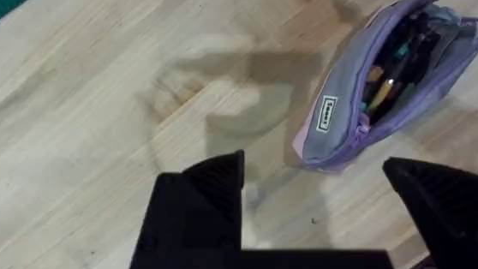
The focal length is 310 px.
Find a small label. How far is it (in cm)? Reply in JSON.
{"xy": [330, 99], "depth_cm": 33.2}
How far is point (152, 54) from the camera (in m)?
0.378
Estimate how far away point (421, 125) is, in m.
0.398
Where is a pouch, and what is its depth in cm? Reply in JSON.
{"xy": [337, 133], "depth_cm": 32.0}
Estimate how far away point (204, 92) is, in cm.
38.5
